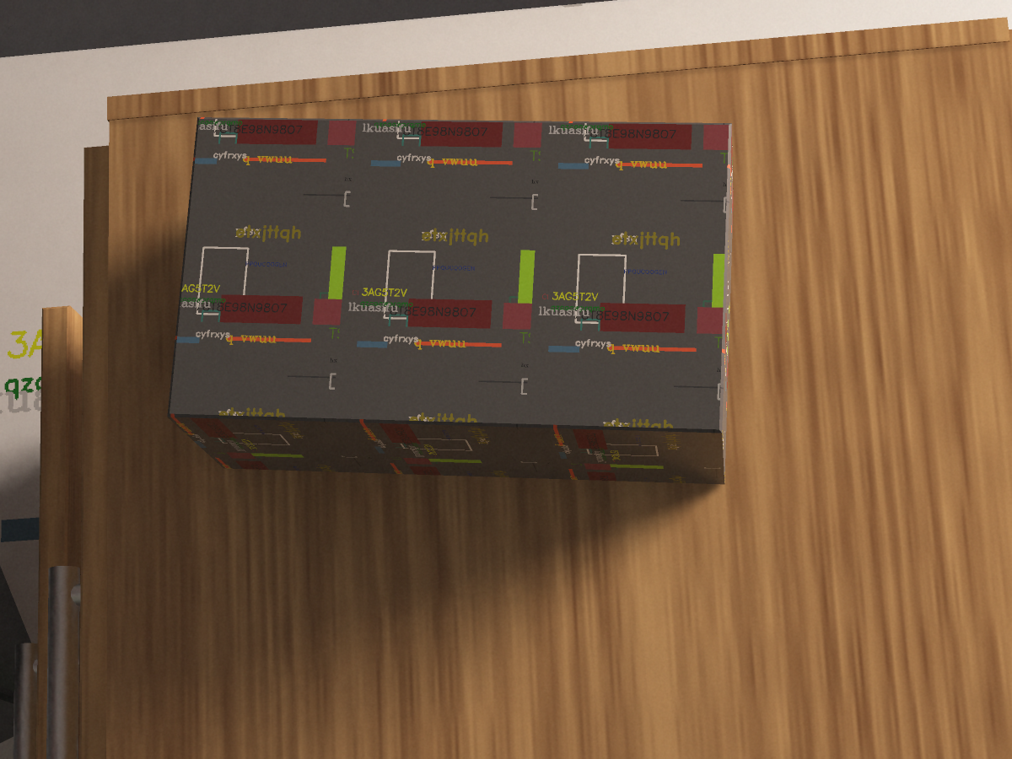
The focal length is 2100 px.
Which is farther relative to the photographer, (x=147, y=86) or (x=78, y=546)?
(x=147, y=86)

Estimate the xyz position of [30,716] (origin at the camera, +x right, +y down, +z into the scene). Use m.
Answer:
(-0.204, 0.145, 0.901)

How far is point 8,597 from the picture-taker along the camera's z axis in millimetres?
1003

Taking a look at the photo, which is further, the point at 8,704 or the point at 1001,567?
the point at 8,704

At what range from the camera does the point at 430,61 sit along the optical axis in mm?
1061

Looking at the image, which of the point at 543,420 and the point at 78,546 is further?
the point at 78,546

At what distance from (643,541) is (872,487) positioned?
2.81 inches

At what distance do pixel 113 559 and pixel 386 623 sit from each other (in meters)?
0.09

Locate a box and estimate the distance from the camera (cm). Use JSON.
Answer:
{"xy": [458, 298], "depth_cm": 59.3}

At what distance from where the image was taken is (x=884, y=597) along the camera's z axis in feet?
2.05

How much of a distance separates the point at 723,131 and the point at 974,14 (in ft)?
1.58

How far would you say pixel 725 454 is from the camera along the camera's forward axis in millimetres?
642

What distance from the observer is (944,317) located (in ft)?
2.12

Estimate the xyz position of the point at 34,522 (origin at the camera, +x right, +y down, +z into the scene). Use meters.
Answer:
(-0.230, 0.070, 1.021)

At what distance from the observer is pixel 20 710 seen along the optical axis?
0.90m

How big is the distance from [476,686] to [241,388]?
11.8 cm

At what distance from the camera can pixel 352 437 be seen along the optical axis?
606 mm

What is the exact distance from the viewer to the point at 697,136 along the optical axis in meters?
0.60
